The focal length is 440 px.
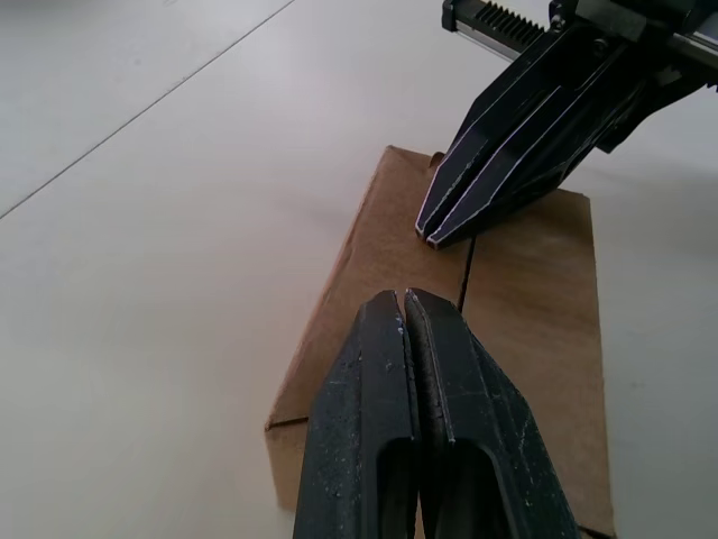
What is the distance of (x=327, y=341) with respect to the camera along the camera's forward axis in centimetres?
10.1

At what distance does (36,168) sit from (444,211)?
22.6 cm

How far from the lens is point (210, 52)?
32.6 cm

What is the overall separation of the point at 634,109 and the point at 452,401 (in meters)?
0.123

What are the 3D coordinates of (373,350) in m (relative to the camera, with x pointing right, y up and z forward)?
(0.002, -0.013, 0.069)

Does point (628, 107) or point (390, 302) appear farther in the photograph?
point (628, 107)

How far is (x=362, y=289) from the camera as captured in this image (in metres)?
0.113

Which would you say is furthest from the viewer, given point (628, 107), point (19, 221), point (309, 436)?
point (19, 221)

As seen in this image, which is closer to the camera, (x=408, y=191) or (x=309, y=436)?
(x=309, y=436)

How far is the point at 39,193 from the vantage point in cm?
21.8

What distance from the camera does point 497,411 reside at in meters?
0.061

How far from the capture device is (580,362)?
0.350ft

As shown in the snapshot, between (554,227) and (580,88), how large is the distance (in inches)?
1.51

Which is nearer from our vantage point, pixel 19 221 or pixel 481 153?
pixel 481 153

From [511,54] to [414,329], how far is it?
136 millimetres

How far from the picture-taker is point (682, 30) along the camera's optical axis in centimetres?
10.9

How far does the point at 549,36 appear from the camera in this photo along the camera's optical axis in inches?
5.13

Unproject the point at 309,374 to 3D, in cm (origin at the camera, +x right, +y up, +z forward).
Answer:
(-1.1, -2.3, 9.6)

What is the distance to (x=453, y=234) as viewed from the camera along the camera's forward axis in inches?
4.63

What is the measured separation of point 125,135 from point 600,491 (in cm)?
27.7

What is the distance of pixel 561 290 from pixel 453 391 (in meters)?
0.072

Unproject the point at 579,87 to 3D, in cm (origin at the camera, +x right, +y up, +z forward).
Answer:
(6.0, 5.0, 12.0)

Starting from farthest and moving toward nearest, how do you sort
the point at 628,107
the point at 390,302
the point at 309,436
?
the point at 628,107 → the point at 390,302 → the point at 309,436
